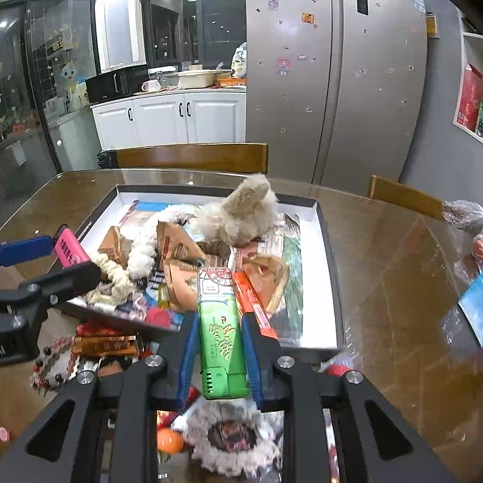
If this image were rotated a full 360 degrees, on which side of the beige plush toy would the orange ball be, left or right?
Left.
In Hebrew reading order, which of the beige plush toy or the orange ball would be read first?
The beige plush toy.
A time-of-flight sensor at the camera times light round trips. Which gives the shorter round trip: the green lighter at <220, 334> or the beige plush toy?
The green lighter.
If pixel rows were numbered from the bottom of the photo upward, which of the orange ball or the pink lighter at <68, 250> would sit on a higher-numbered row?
The pink lighter.
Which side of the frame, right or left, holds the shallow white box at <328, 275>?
Right.
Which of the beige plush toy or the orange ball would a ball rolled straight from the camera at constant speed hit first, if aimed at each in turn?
The orange ball.
